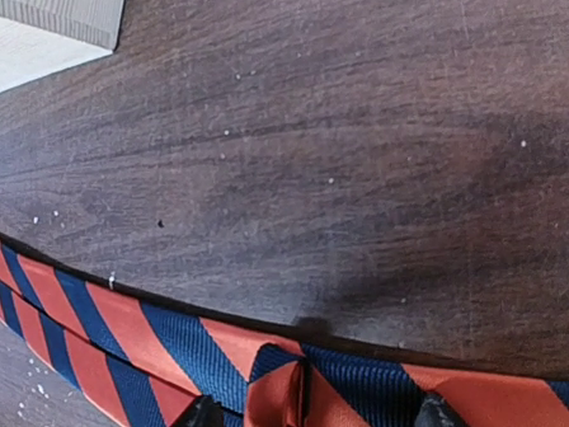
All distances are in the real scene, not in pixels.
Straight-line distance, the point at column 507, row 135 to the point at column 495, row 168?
about 0.8cm
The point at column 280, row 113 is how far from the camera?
about 11.5cm
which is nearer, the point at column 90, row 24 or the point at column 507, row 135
the point at column 507, row 135
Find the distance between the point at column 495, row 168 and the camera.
about 8.7cm
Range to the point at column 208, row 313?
about 12.9cm
